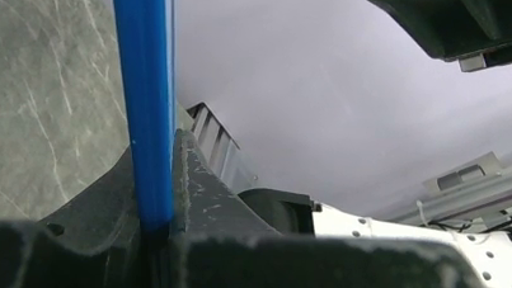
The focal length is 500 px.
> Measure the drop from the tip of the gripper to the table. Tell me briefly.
The fingertips are 23.0 centimeters off the table.
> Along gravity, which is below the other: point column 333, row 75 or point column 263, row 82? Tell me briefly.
The one that's lower is point column 263, row 82.
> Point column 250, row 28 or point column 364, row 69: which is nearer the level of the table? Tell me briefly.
The one that's lower is point column 250, row 28.
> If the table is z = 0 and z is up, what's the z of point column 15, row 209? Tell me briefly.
Measured up from the table, point column 15, row 209 is at 0.0 centimeters.
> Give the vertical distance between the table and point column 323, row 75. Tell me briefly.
Point column 323, row 75 is 16.9 centimeters above the table.
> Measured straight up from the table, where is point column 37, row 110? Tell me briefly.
Point column 37, row 110 is 0.0 centimeters above the table.
